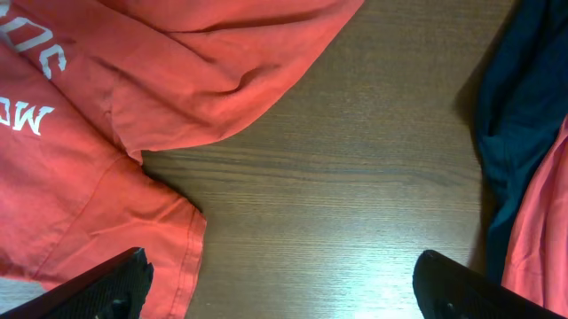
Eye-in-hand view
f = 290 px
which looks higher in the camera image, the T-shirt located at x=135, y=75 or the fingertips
The T-shirt located at x=135, y=75

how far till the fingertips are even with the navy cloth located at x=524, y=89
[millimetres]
About 225 millimetres

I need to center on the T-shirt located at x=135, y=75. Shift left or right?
Left

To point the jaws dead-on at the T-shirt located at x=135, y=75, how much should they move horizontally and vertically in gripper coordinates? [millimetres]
Left 152 millimetres, then up 27 millimetres

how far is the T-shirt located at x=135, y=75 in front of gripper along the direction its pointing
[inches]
About 9.1 inches

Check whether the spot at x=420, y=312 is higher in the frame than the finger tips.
No

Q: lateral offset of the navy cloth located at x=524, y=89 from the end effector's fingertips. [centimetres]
Right 24.7 centimetres

